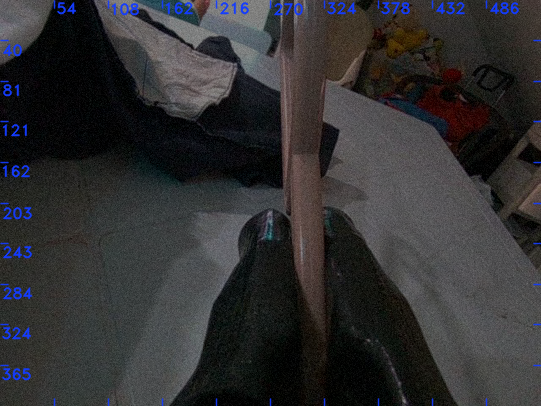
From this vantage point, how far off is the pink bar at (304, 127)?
Roughly 7.9 centimetres.
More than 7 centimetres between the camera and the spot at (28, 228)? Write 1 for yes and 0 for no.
1
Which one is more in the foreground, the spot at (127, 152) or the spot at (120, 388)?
The spot at (120, 388).
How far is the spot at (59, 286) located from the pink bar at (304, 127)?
Roughly 12.8 centimetres.
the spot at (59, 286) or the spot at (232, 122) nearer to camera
The spot at (59, 286).
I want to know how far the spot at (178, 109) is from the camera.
Roughly 21.2 centimetres.
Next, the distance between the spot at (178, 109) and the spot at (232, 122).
Roughly 4.8 centimetres.
